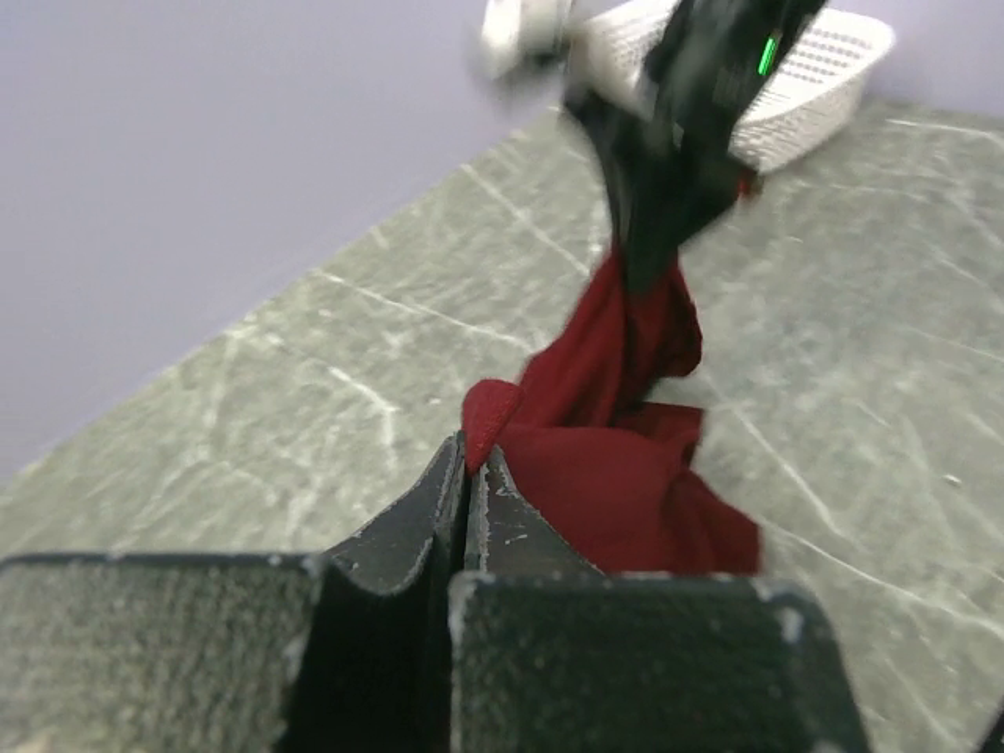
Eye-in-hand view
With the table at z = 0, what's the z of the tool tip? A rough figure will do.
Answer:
27 centimetres
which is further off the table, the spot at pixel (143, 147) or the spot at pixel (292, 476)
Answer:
the spot at pixel (143, 147)
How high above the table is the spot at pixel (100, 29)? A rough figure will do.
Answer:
29 centimetres
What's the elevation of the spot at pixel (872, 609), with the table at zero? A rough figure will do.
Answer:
0 centimetres
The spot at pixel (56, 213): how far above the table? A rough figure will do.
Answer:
19 centimetres
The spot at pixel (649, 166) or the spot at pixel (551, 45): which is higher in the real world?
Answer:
the spot at pixel (551, 45)
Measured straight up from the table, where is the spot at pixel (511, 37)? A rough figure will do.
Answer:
30 centimetres
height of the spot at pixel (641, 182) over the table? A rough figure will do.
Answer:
22 centimetres
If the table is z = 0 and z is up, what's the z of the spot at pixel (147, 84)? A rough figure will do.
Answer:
24 centimetres
